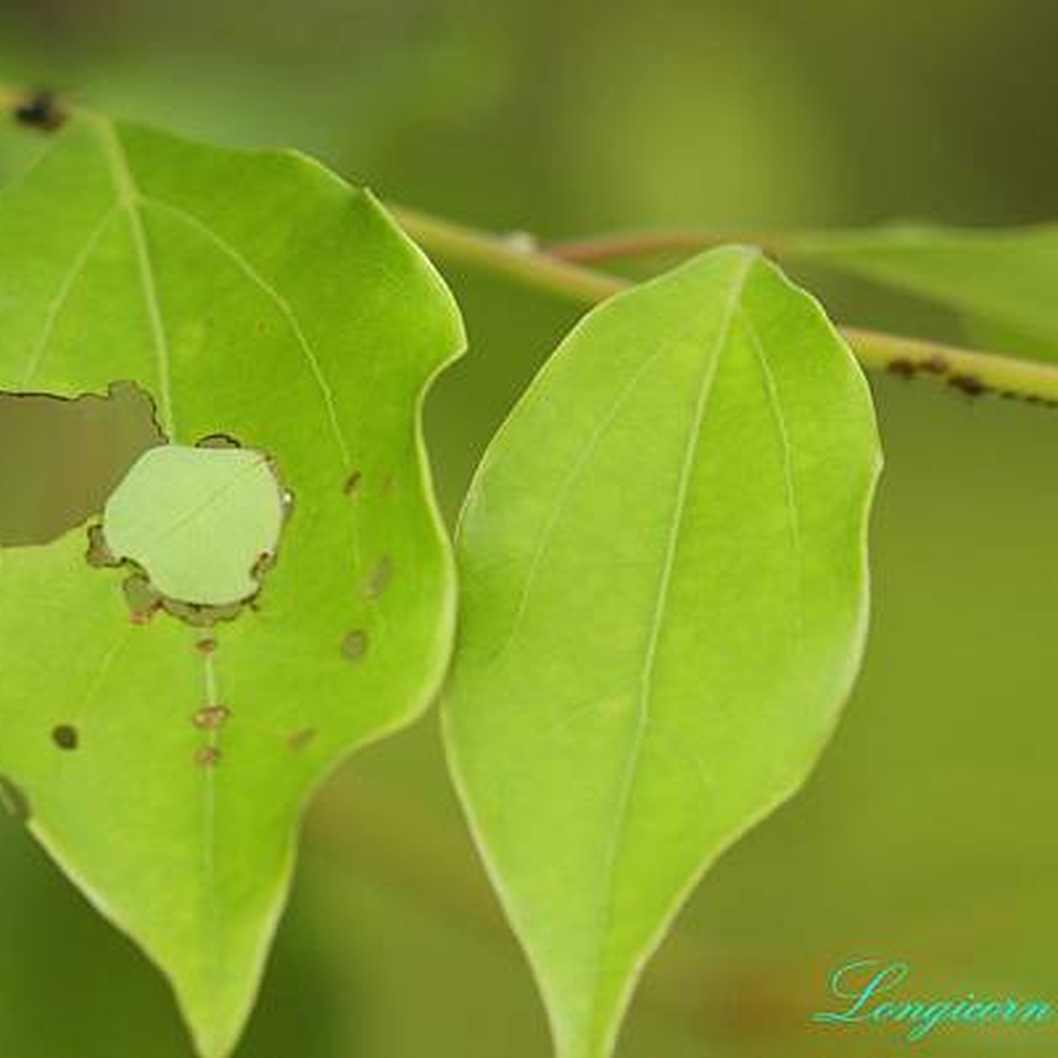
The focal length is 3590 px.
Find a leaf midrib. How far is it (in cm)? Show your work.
Position in the image: (653, 637)
Opposite edges: (589, 1022), (747, 257)
Span in the image = sqrt((747 - 589)^2 + (1022 - 257)^2) = 781 px
True span ≈ 7.2 cm
Depth = focal length * true span / span in the image = 3590 * 7.2 / 781 = 33.1 cm
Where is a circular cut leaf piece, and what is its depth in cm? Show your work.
Position in the image: (196, 521)
Opposite edges: (106, 515), (280, 529)
Span in the image = sqrt((280 - 106)^2 + (529 - 515)^2) = 175 px
True span ≈ 1.6 cm
Depth = focal length * true span / span in the image = 3590 * 1.6 / 175 = 32.8 cm
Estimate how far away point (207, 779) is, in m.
0.305
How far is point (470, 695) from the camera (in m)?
0.310
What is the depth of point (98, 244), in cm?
34.3
